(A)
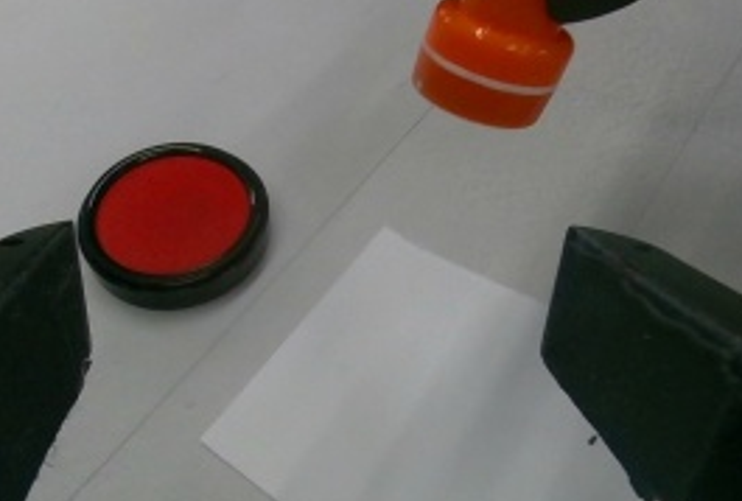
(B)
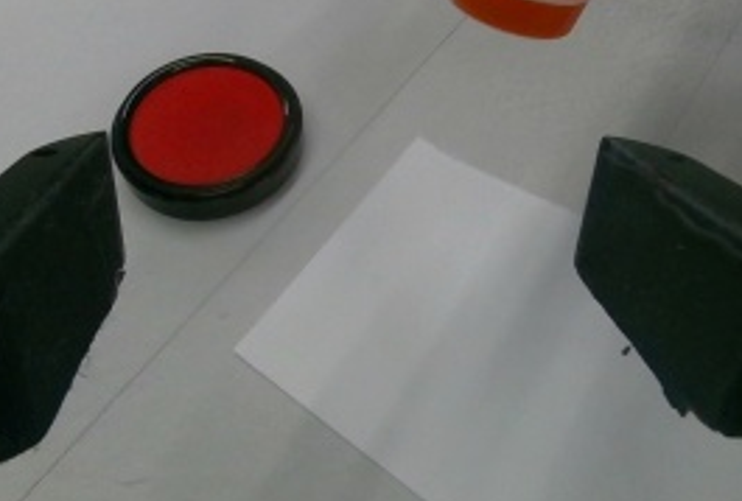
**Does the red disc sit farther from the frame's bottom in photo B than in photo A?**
yes

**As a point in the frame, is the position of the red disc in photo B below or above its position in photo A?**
above

